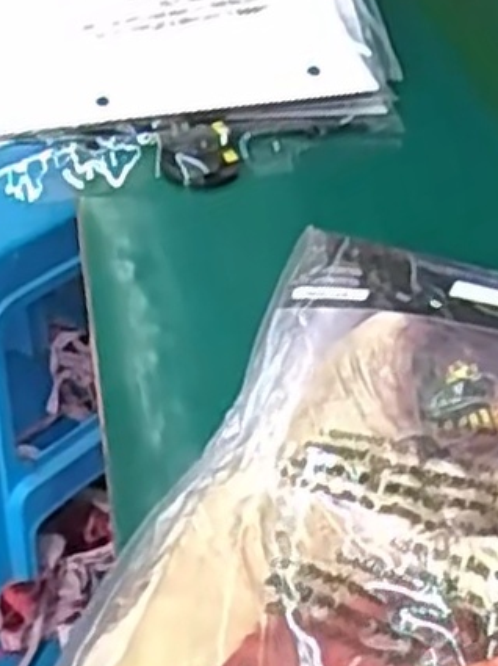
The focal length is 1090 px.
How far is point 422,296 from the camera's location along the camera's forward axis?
584 mm

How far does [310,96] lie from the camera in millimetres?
840

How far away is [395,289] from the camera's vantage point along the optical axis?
588mm

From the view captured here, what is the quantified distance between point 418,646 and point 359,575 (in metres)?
0.037

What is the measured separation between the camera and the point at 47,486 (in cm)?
135.3

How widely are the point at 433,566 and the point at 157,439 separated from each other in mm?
203

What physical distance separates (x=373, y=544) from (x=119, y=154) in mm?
413

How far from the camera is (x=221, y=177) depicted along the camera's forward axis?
2.569ft

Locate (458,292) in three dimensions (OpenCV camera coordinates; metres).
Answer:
(0.114, -0.021, 0.594)

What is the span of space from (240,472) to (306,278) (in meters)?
0.163

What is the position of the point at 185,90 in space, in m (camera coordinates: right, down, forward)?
(-0.047, -0.179, 0.831)

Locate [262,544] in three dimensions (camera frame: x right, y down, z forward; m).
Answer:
(0.006, 0.090, 0.455)

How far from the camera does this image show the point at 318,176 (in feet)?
2.607

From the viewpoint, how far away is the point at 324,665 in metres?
0.410

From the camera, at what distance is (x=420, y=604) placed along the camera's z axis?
42.5 centimetres

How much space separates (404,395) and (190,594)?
0.147 metres

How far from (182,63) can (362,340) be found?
14.71 inches

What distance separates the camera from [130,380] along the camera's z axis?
63.0 centimetres
